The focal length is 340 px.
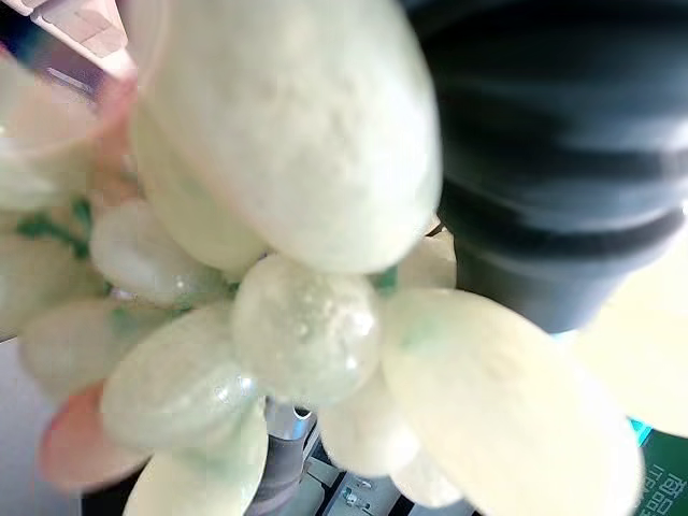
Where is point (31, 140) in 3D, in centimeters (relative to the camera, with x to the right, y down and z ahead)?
(-7.6, -3.3, 8.0)

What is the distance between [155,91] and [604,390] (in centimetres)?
14.8

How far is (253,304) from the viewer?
75 millimetres

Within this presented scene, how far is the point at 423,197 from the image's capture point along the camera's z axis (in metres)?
0.062

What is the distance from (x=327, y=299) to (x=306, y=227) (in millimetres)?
17

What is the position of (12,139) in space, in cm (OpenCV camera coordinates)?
(-8.0, -3.2, 7.8)

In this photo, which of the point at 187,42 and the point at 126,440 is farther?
the point at 126,440

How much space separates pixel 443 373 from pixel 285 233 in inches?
1.65

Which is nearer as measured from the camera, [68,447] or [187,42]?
[187,42]

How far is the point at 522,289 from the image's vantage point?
0.212ft

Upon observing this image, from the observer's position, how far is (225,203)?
0.068 meters

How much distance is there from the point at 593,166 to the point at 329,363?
0.183 ft

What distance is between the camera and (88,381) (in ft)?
0.272

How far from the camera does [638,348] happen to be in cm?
10.5

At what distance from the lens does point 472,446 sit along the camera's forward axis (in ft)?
0.214

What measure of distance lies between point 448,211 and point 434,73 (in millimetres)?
24

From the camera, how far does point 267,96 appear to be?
4.9cm

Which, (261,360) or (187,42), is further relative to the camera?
(261,360)

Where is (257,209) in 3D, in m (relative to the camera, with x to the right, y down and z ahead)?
(-0.017, -0.013, 0.062)

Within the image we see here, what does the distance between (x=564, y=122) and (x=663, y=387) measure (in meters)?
0.109

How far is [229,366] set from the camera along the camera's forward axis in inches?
3.09
